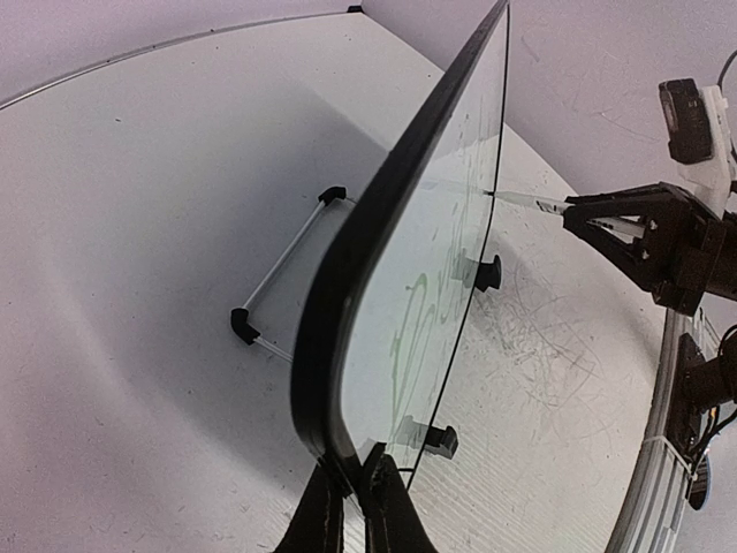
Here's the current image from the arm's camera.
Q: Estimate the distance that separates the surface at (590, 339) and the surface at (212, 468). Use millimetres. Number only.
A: 383
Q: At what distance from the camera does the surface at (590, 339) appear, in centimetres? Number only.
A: 37.3
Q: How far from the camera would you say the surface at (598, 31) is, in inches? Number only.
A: 15.9
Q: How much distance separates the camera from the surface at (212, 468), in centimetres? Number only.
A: 20.1
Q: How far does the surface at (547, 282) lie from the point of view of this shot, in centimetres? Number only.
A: 39.0
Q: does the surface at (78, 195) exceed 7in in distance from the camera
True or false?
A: true
